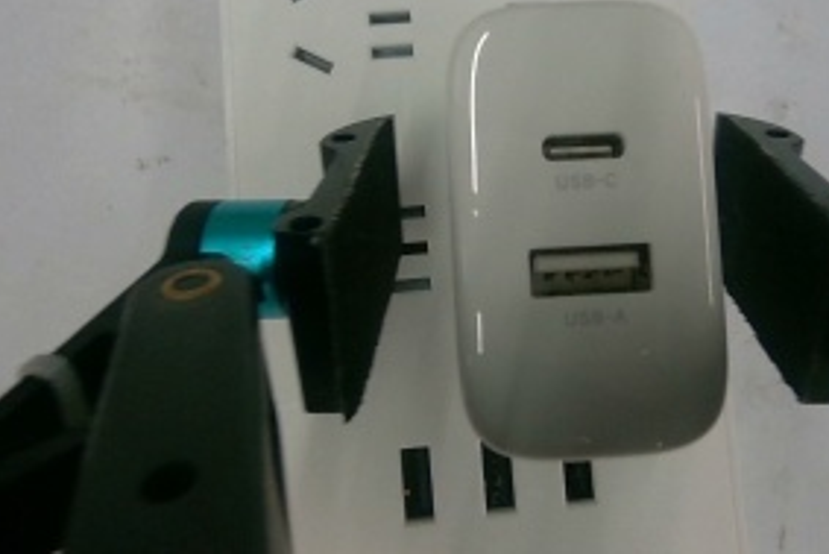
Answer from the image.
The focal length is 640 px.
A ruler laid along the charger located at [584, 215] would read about 5.4 centimetres.
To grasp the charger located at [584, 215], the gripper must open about 3.2 centimetres.
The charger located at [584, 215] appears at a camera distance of 7.6 centimetres.
